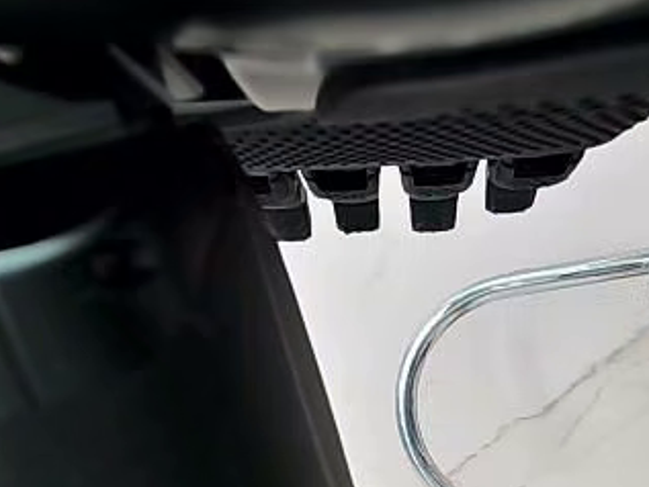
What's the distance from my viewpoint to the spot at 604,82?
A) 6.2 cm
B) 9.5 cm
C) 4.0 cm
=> A
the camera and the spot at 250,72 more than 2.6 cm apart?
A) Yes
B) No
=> A
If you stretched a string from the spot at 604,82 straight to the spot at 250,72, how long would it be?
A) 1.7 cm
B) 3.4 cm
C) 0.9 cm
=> B
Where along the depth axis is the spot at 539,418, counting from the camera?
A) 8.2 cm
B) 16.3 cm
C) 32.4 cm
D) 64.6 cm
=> D
